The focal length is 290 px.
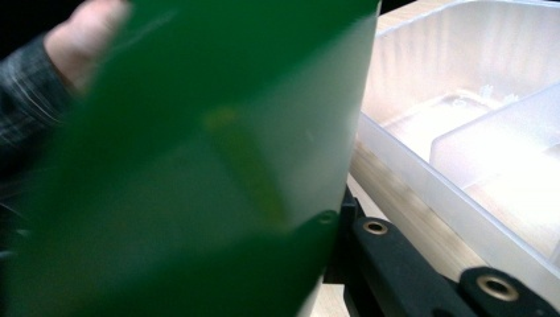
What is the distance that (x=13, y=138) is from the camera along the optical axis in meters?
0.31

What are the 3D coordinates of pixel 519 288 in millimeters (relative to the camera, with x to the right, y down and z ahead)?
(46, 25, 54)

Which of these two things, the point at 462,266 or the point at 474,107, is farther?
the point at 474,107

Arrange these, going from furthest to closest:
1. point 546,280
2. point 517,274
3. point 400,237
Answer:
point 517,274 > point 546,280 > point 400,237

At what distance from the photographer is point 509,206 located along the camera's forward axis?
197 mm

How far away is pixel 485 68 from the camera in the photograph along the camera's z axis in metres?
0.27

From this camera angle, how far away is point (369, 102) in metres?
0.28

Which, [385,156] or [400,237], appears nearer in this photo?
[400,237]

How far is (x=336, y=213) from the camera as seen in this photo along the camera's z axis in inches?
3.12

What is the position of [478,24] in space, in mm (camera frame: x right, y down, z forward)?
(176, -119, 252)

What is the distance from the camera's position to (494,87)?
26.7cm

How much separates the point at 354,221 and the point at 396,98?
24.3 centimetres

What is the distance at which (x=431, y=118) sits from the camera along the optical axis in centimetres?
28.4

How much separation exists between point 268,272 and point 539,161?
9.88 inches

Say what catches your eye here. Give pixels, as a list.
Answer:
- bag [198, 164]

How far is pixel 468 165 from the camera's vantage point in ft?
0.65

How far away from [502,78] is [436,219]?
0.15m

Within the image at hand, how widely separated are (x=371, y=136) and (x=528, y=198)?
0.377ft
